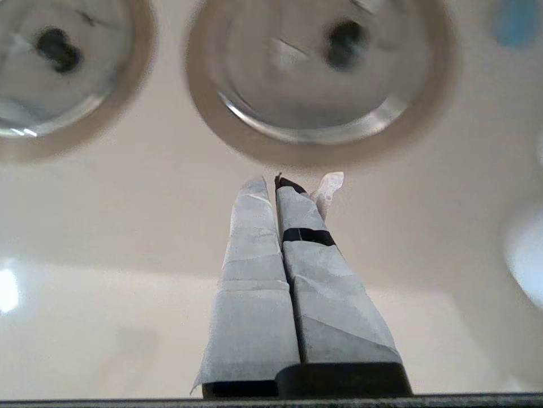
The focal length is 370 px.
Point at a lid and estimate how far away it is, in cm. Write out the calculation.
Position in the image: (318, 63)
Opposite edges: (209, 71), (429, 71)
Size in the image = 429 - 209 = 220 px
True size: about 24.3 cm
Depth = focal length * true size / size in the image = 370 * 24.3 / 220 = 40.9 cm
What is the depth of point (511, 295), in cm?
32.8
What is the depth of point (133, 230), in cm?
39.3
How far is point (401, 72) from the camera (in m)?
0.40
